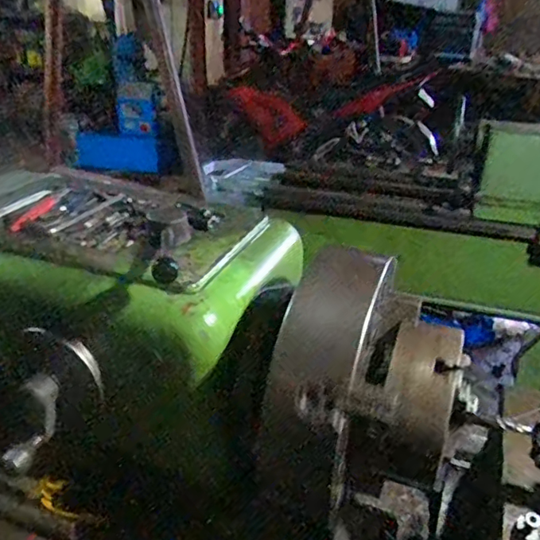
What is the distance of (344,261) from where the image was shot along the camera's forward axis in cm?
79.1

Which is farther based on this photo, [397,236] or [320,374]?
[397,236]

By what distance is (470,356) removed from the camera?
2.11m

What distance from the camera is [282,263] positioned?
92.2 centimetres

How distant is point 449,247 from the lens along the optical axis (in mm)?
1849

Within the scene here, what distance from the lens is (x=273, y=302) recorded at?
0.84m

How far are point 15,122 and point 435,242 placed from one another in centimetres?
190.4

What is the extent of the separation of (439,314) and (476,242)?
510 millimetres

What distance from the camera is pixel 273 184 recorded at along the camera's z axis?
204.8cm

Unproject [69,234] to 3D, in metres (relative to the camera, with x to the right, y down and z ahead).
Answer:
(-0.314, -0.056, 0.864)

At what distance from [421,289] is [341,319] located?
4.477 ft

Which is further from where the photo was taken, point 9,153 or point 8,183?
point 9,153

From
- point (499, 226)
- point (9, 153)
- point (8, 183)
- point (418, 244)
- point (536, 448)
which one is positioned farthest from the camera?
point (9, 153)

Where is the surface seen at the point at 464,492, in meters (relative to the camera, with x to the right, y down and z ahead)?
(0.319, 0.366, 0.885)

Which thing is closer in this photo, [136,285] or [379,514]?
[136,285]

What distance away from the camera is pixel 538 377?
181.9 cm

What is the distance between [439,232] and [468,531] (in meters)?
1.10

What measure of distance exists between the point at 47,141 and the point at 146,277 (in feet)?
6.71

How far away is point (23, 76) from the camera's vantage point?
92.91 inches

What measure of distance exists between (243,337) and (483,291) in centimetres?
134.9

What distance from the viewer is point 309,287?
813mm

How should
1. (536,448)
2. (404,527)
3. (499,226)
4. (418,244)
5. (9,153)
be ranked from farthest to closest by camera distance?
(9,153), (418,244), (499,226), (404,527), (536,448)

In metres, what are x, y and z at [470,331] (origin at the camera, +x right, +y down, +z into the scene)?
(0.808, 0.247, 2.172)
